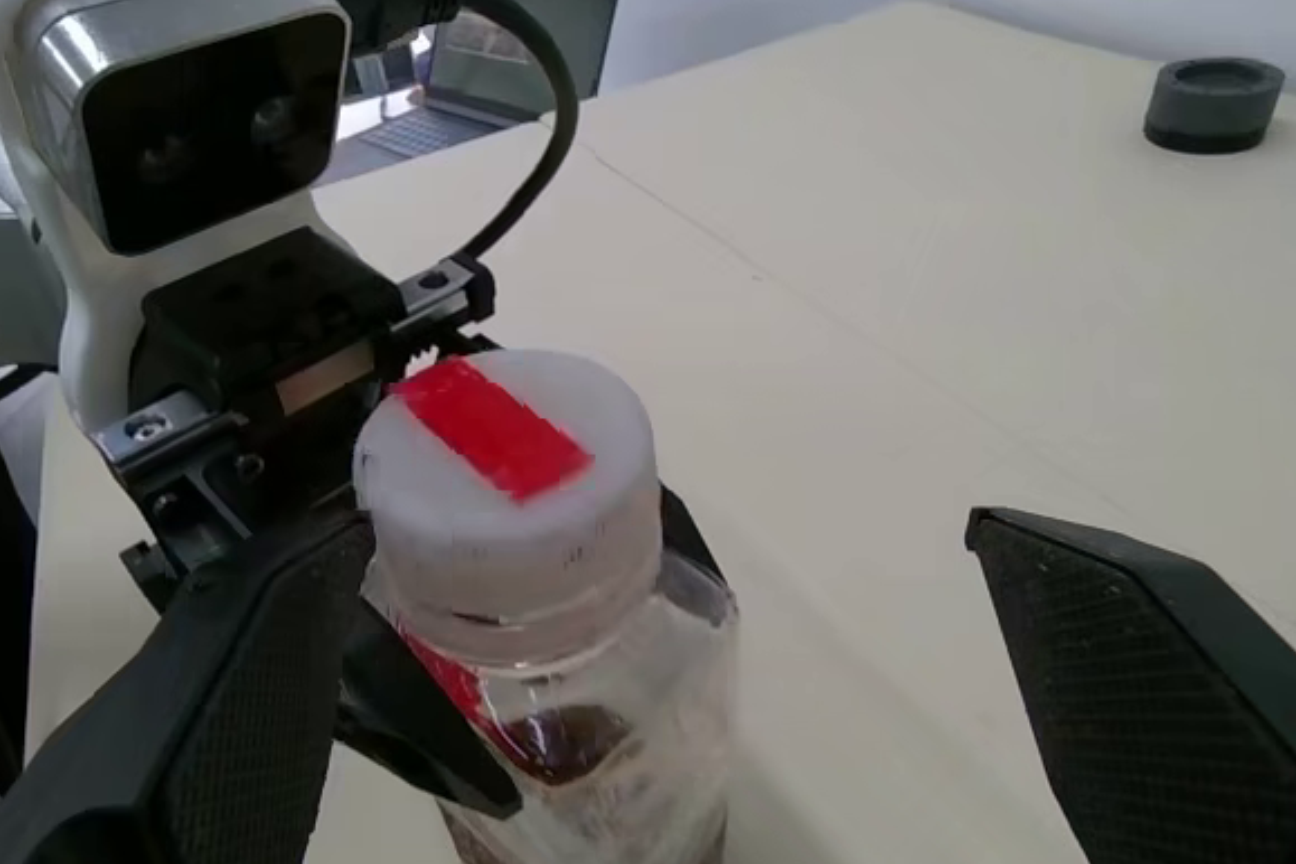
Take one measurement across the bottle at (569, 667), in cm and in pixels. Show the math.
Physical span ≈ 4.9 cm
Edges: (457, 706), (735, 610)
Span in the image = √((735 - 457)² + (706 - 610)²) = 294 px
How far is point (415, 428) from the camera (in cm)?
12.3
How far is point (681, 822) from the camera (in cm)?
16.5
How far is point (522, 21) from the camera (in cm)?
17.0
